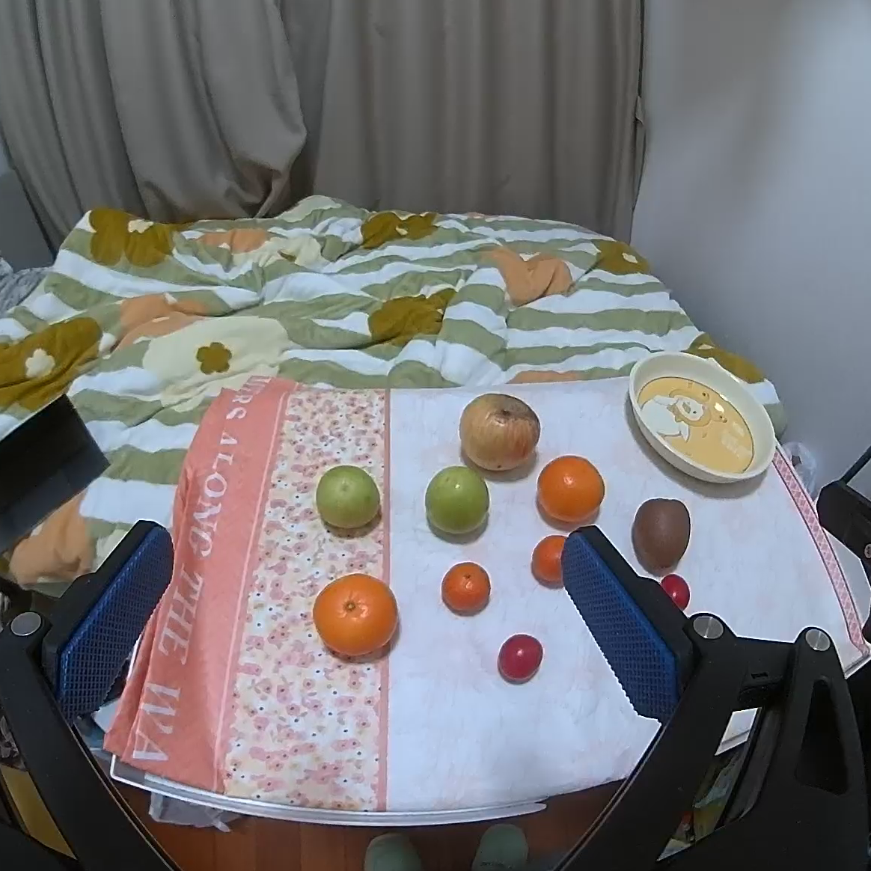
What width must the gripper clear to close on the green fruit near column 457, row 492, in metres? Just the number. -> 0.05
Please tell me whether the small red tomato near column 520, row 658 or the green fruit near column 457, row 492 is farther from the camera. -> green fruit
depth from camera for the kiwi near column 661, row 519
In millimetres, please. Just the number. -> 317
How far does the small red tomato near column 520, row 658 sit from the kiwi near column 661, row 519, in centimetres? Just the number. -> 17
